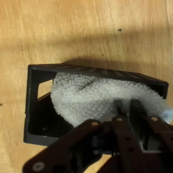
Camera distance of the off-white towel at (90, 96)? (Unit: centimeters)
17.4
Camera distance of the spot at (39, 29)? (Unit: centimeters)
29.6
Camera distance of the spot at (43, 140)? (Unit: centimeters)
18.6
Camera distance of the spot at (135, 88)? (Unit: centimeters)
16.2
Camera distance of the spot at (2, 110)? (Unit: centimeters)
32.4
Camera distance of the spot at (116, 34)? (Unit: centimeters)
28.6
